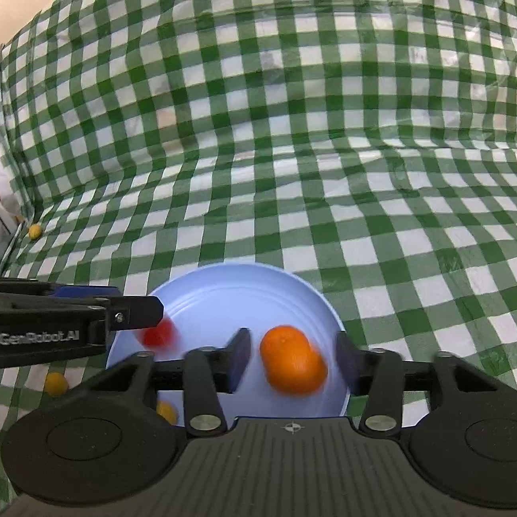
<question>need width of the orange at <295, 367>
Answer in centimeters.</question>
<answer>5.5cm.</answer>
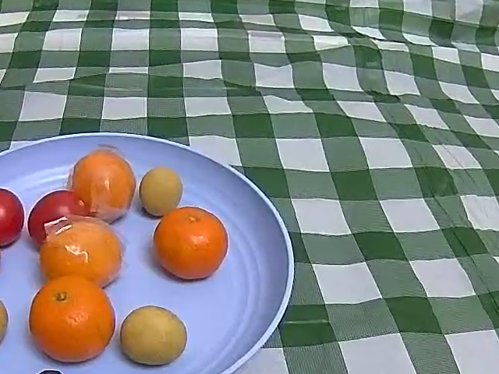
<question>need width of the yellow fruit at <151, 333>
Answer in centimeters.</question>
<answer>2.9cm.</answer>
